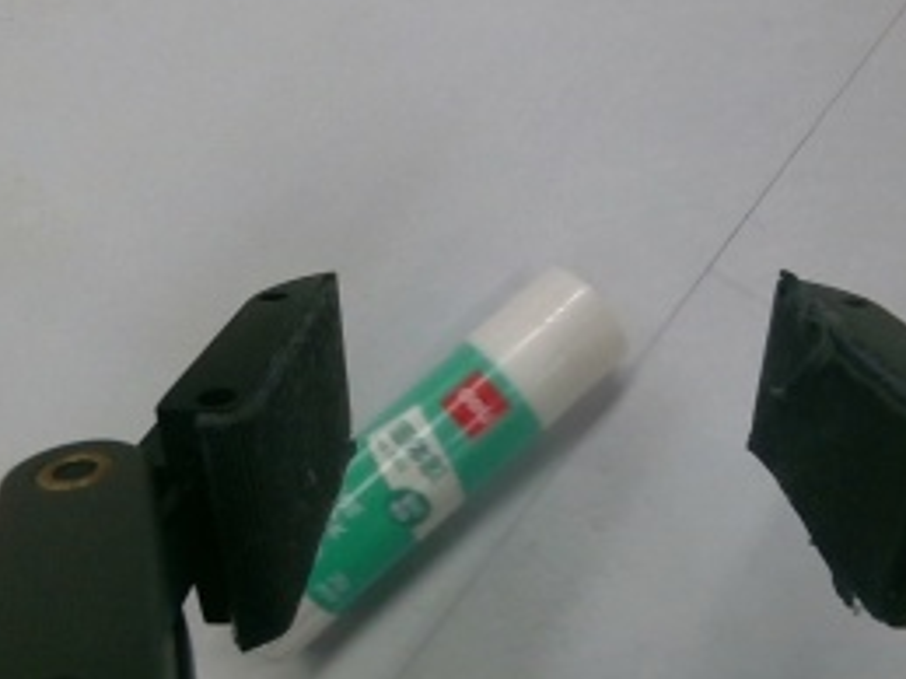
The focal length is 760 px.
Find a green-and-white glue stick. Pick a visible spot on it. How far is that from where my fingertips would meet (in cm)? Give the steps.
Where the fingertips would meet: at (537, 373), depth: about 10.8 cm
Green-and-white glue stick: at (543, 351), depth: about 15.1 cm
Ahead = object depth - fingertip depth = 15.1 - 10.8 = 4.3 cm
Right of the fingertips: about 0.3 cm
Down from the fingertips: about -0.6 cm
Straight-line distance = sqrt(ahead^2 + right^2 + down^2) = sqrt(4.3^2 + 0.3^2 + (-0.6)^2) = 4.4 cm
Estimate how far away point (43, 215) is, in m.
0.202
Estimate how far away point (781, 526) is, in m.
0.158
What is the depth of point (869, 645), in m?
0.149
